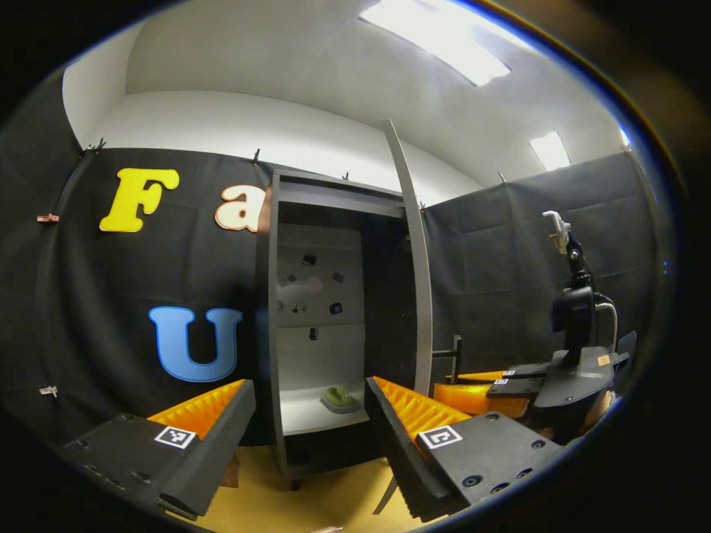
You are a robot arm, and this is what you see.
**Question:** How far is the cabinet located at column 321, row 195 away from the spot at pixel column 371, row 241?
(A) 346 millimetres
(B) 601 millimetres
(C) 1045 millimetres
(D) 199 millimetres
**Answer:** A

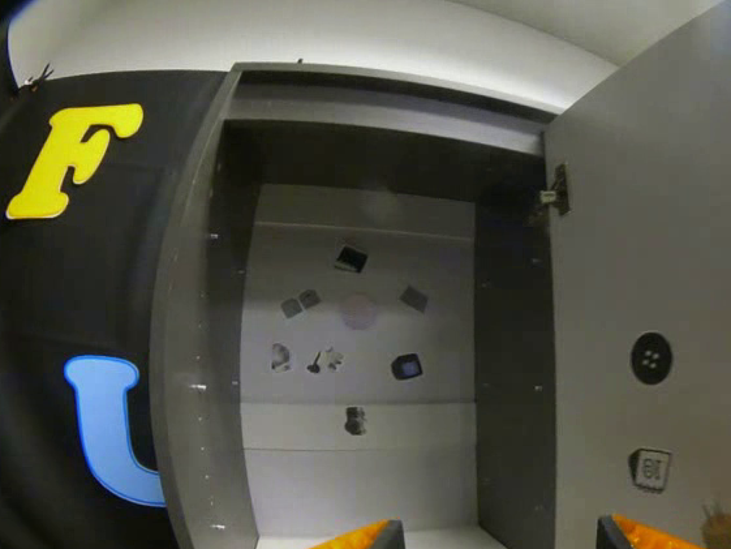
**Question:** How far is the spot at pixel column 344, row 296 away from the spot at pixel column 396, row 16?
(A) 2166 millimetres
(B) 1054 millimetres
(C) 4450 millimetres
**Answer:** B

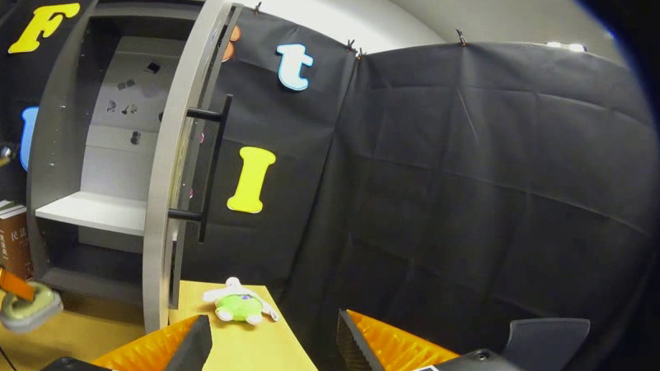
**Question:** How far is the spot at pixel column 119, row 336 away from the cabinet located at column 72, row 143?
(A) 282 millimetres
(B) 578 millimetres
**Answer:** B

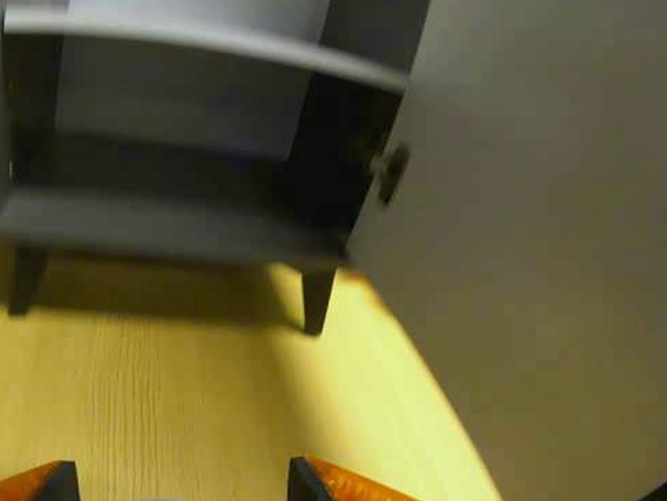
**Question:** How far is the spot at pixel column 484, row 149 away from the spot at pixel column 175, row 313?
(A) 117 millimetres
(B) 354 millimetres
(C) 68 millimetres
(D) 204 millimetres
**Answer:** B

